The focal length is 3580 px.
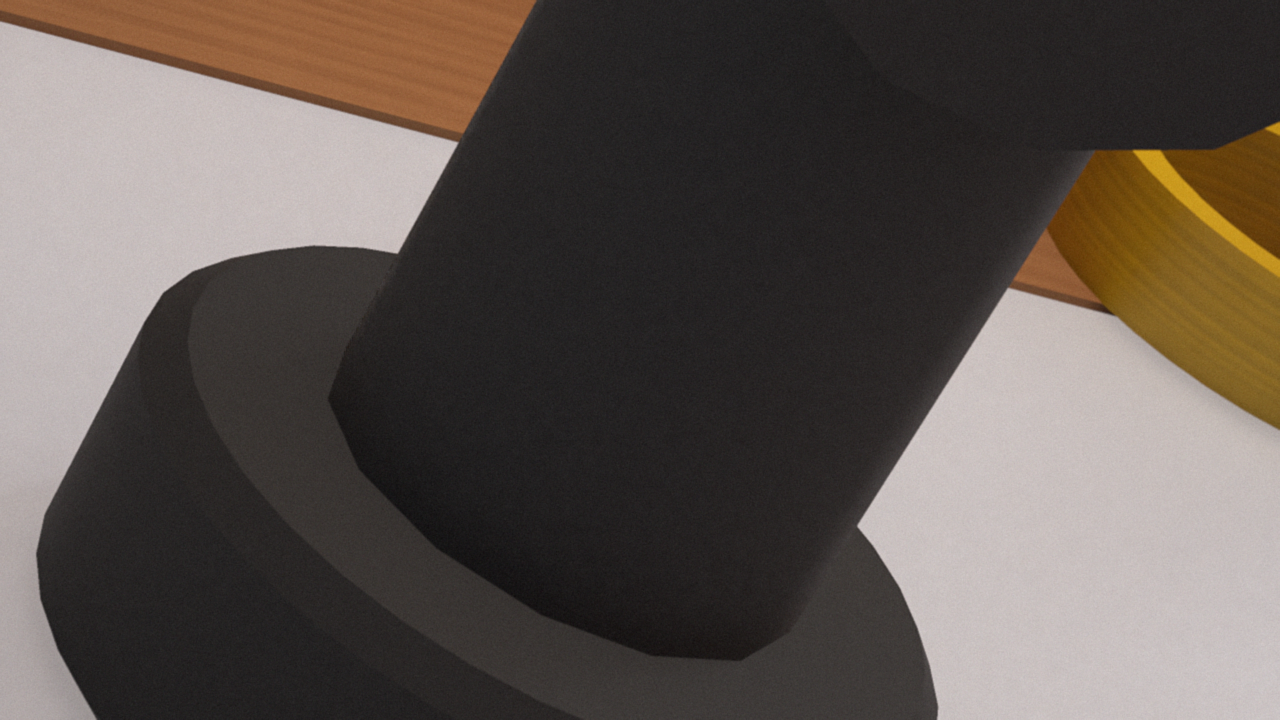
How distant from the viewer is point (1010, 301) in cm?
62.3

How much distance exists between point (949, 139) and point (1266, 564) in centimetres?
24.8

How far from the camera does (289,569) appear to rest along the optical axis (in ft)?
1.174

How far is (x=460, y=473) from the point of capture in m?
0.369

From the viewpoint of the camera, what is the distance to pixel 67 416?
0.430 metres

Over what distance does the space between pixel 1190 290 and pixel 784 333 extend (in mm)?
284

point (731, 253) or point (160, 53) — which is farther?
point (160, 53)

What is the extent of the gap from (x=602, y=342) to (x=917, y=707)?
2.51 inches

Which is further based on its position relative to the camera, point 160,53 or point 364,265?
point 160,53

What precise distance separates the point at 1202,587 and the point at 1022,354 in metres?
0.063

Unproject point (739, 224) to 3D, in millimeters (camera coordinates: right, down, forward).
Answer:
(10, -13, 352)

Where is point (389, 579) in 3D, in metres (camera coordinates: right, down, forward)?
(-0.025, 0.022, 0.361)

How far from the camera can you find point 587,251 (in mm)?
358

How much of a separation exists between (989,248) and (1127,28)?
3.7 cm

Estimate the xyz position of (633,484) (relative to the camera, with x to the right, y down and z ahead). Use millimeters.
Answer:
(-1, 13, 364)

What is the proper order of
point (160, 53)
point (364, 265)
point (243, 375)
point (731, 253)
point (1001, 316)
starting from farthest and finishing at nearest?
point (1001, 316) → point (160, 53) → point (364, 265) → point (243, 375) → point (731, 253)

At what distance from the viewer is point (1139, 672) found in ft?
1.707

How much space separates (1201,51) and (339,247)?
0.125 meters

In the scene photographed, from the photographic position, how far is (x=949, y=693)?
0.484 m

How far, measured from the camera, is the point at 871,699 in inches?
15.40

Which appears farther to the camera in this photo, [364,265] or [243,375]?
[364,265]

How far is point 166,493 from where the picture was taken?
1.206ft

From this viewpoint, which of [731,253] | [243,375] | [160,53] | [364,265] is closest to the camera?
[731,253]
